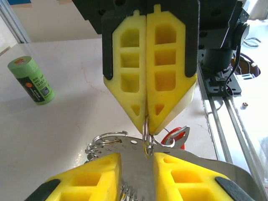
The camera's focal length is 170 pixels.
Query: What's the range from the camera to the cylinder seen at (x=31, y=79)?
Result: 35.0 centimeters or so.
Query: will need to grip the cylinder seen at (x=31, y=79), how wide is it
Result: Best guess: 5.0 centimeters.
